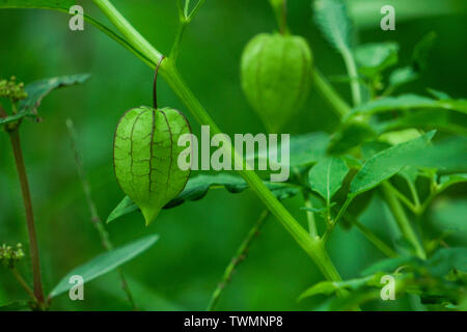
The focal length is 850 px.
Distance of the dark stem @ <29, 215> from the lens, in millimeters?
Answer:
About 230 millimeters.
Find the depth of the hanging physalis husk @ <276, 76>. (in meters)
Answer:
About 0.297 meters.
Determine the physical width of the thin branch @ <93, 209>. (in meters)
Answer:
About 0.002 meters.
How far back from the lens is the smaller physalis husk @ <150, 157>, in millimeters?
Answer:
About 213 millimeters.
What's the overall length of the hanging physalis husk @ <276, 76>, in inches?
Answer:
About 1.4 inches.
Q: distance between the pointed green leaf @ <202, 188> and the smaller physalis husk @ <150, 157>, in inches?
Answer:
About 0.6 inches.
